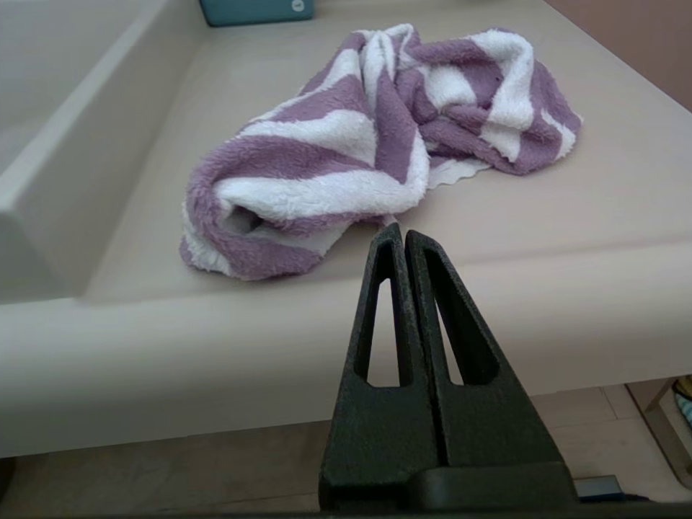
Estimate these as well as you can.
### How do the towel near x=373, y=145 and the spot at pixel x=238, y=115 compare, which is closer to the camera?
the towel near x=373, y=145

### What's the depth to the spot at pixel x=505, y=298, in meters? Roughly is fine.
0.21 meters

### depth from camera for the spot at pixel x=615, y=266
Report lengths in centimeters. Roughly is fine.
21 centimeters

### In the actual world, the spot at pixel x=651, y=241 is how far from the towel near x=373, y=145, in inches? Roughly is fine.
6 inches

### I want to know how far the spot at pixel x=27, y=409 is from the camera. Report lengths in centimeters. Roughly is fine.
22 centimeters

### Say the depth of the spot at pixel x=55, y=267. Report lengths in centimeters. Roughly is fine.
22 centimeters

